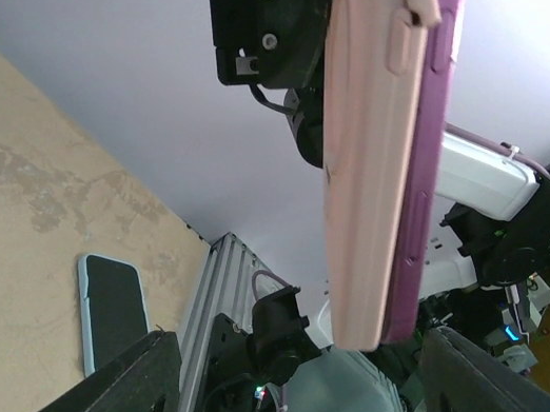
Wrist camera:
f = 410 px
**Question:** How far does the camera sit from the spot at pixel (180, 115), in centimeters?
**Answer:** That's 69.1 centimeters.

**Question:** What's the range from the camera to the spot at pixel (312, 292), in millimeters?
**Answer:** It's 480 millimeters away.

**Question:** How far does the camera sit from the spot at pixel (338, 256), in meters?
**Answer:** I'd say 0.106 meters.

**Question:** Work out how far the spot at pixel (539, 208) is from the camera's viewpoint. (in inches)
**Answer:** Its depth is about 14.7 inches.

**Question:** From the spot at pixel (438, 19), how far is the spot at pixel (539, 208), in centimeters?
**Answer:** It's about 37.5 centimeters.

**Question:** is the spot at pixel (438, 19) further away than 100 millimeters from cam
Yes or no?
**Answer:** no

